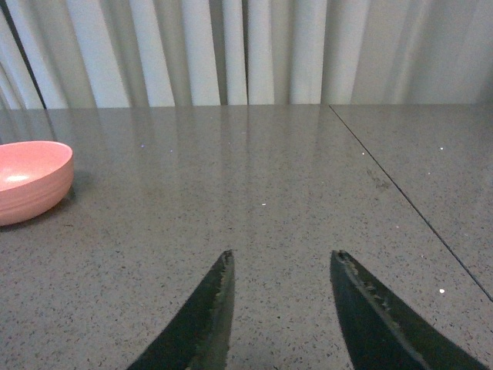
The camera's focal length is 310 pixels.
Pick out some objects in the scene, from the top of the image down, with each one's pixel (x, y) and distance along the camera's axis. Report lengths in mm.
1. white curtain: [54, 53], 682 mm
2. pink bowl: [35, 176], 381 mm

